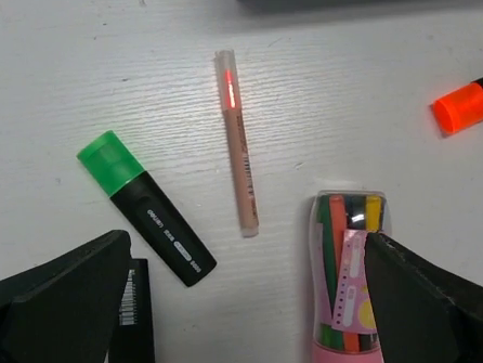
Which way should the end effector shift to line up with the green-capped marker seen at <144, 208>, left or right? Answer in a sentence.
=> Aligning the TCP with the green-capped marker seen at <144, 208> requires a shift to the left.
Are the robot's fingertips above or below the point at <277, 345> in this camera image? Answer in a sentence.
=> The robot's fingertips appear above the point at <277, 345> in the camera image.
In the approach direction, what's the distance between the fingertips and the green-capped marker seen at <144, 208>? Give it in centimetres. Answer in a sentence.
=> The along-axis distance from the fingertips to the green-capped marker seen at <144, 208> works out to 7.1 centimetres.
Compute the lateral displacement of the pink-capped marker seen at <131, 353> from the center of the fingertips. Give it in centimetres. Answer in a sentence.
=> For the fingers to line up with the pink-capped marker seen at <131, 353>, the hand should shift 7.0 centimetres to the left.
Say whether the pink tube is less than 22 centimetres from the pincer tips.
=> yes
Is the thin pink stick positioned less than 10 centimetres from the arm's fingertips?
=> no
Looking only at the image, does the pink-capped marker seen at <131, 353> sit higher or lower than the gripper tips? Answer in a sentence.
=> The pink-capped marker seen at <131, 353> is lower in the image.
